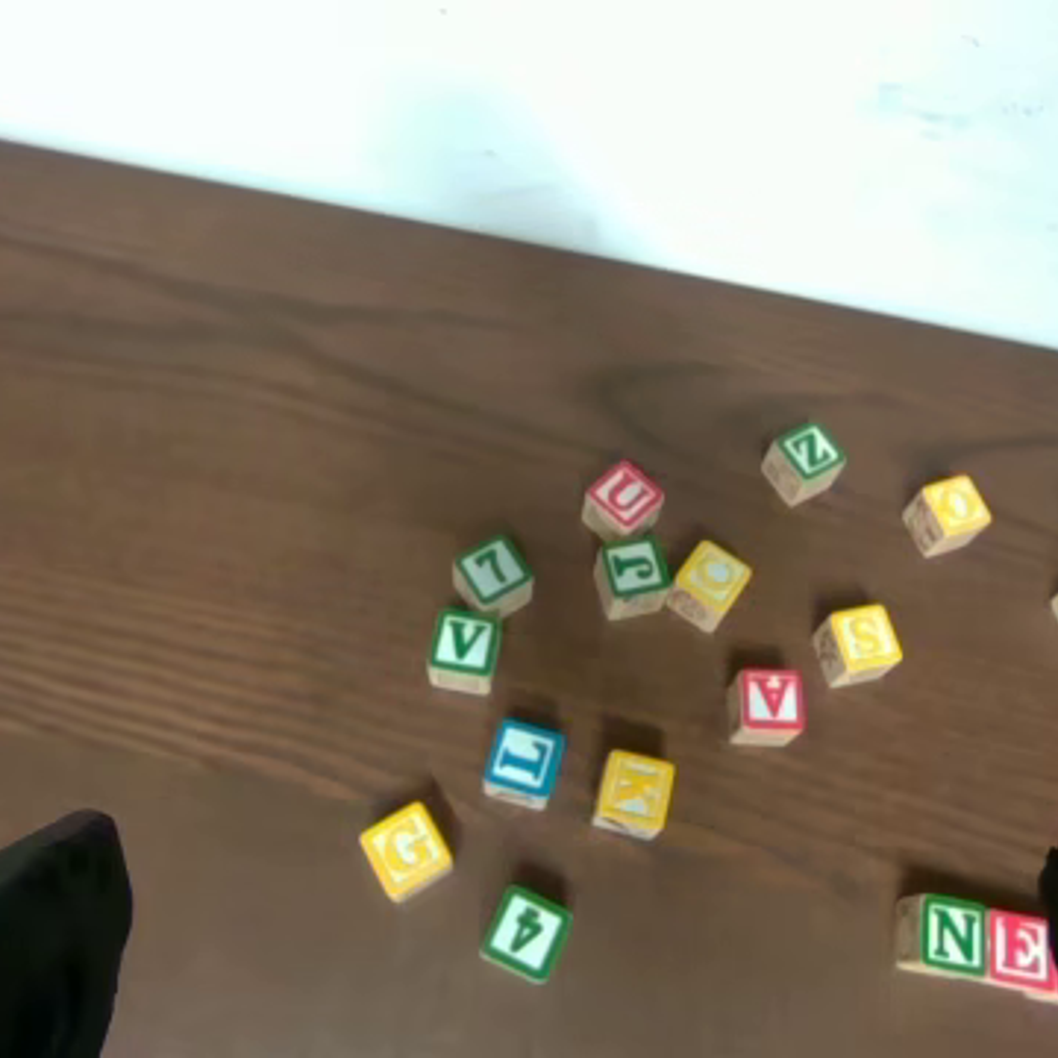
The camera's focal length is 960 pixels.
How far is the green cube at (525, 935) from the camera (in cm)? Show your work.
Real size ~ 3.2 cm
Opposite edges: (509, 972), (543, 897)
Size in the image = sqrt((543 - 509)**2 + (972 - 897)**2) = 82 px
Depth = focal length * real size / size in the image = 960 * 3.2 / 82 = 37.5 cm
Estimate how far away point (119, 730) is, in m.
0.450
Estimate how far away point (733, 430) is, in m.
0.555
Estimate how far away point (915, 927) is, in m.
0.421
